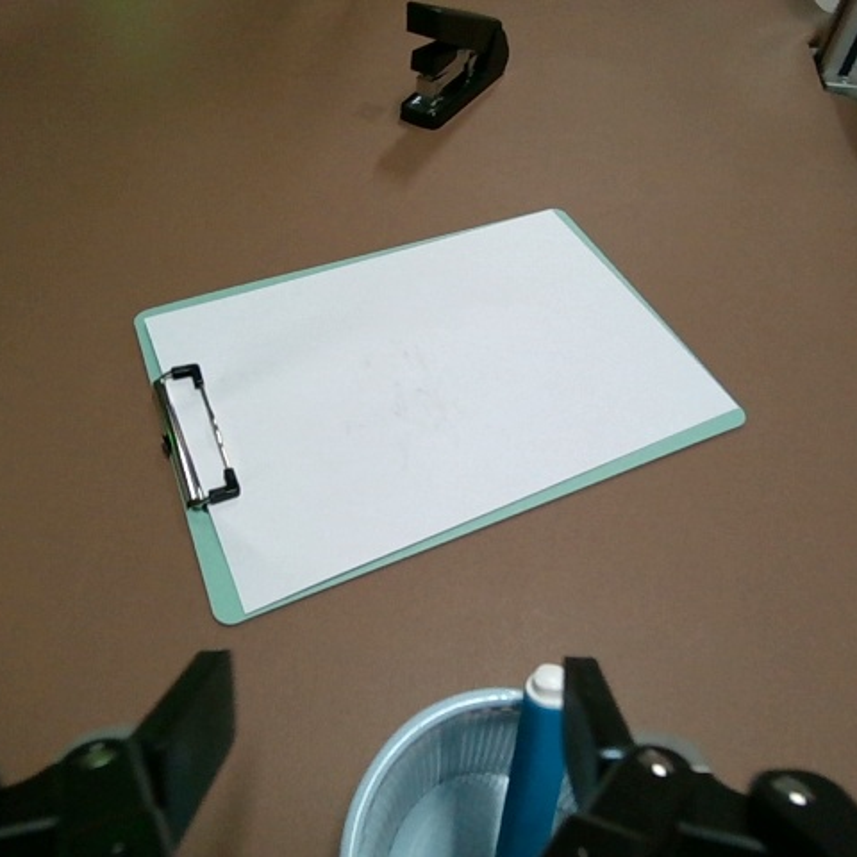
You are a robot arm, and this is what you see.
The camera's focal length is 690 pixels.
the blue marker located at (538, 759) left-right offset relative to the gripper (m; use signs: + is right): 0.036
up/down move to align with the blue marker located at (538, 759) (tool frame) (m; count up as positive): -0.036
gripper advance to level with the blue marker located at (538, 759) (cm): 2.6
